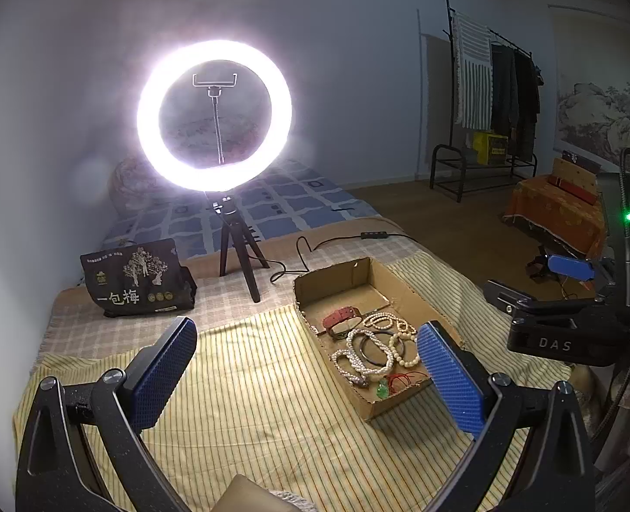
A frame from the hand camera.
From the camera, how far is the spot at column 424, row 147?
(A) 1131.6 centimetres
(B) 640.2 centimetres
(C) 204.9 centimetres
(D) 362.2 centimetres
C
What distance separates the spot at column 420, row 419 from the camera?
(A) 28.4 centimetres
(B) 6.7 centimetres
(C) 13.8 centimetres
A
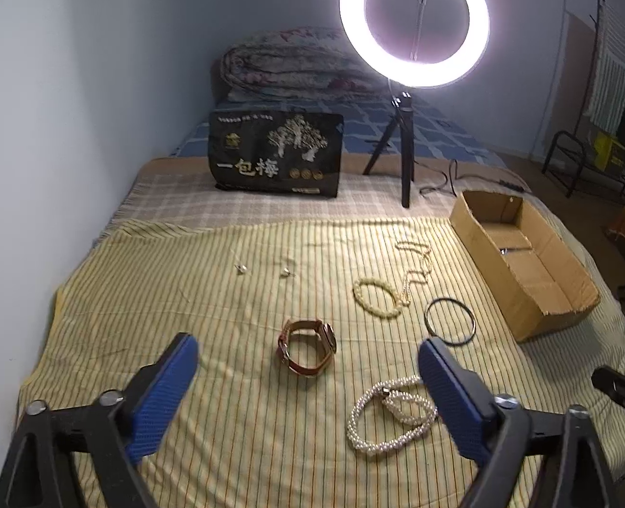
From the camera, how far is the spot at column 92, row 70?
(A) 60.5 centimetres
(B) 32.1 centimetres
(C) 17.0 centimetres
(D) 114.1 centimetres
B
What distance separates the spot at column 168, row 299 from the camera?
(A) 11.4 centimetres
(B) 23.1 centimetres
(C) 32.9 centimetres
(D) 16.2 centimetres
C
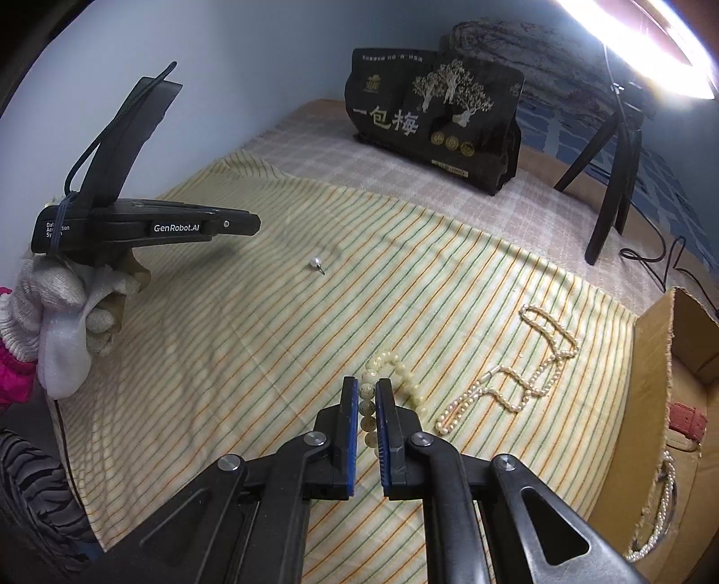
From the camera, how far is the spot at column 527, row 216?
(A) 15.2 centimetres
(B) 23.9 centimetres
B
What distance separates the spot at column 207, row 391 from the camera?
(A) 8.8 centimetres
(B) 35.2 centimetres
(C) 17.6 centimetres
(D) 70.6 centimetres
C
